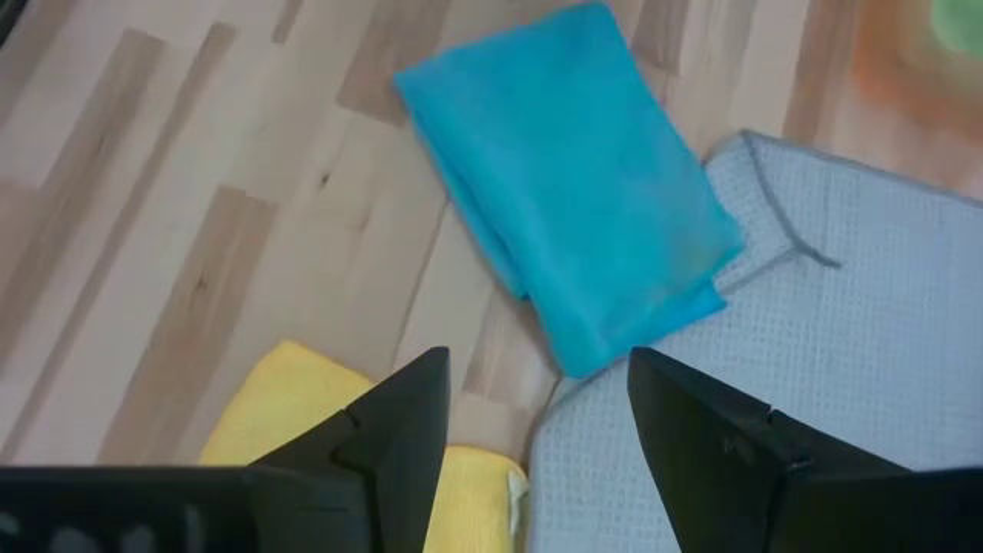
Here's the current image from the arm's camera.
[request] How far does the hand have to reach forward to get level with the yellow towel @ (x=298, y=386)?
[reply] 14.7 centimetres
[request] How far forward is the sky blue towel @ (x=605, y=231), measured from the fingertips along where the gripper points?
[reply] 22.2 centimetres
[request] Please say if the sky blue towel @ (x=605, y=231) is on the left or right of the tool.
[reply] right
[request] How far do I need to slide sideways to line up with the yellow towel @ (x=298, y=386)?
[reply] 12.2 centimetres left
[request] wrist cam says up or down from the gripper axis for the yellow towel @ (x=298, y=386)?
[reply] down
